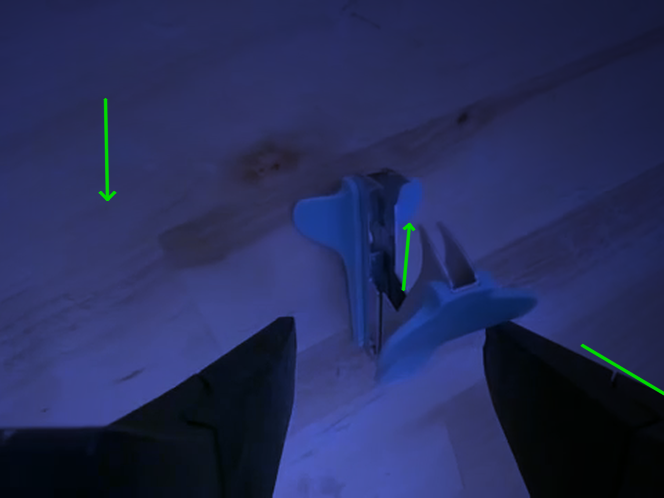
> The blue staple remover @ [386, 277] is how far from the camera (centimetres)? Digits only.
12.0
